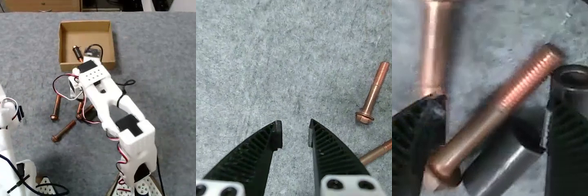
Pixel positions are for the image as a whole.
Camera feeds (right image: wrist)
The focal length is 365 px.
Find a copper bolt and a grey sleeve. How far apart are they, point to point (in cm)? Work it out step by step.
Copper bolt: at (495, 105), depth ≈ 14.0 cm
Grey sleeve: at (499, 169), depth ≈ 14.4 cm
Gap in the image plane ≈ 2.6 cm
Depth gap = 14.4 - 14.0 = 0.4 cm
Total distance = √(gap in the image plane² + depth gap²) = √(2.6² + 0.4²) = 2.6 cm
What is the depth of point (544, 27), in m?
0.13
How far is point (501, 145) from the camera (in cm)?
14.3
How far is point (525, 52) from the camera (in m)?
0.14
